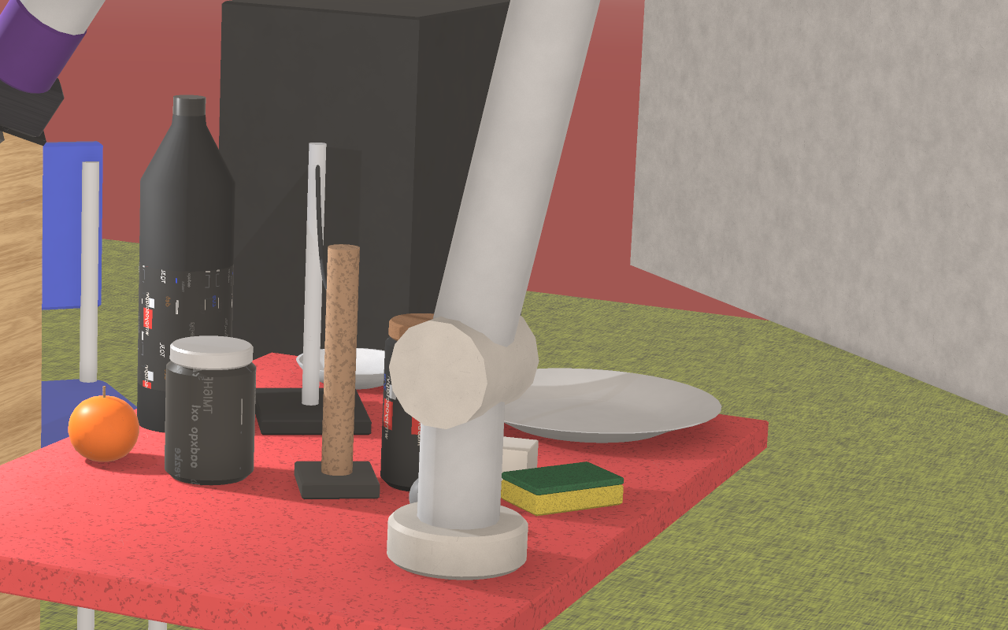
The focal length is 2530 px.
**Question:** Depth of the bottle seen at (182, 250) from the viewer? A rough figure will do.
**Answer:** about 2.3 m

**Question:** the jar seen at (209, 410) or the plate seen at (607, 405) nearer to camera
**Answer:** the jar

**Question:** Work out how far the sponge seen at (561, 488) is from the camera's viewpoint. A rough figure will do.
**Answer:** about 2.2 m

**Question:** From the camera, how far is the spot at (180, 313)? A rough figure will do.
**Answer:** about 2.3 m

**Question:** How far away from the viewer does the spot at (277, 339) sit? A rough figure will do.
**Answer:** about 3.9 m

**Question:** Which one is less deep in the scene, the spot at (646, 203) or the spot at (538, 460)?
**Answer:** the spot at (538, 460)

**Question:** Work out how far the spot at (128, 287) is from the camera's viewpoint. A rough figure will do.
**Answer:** about 7.1 m

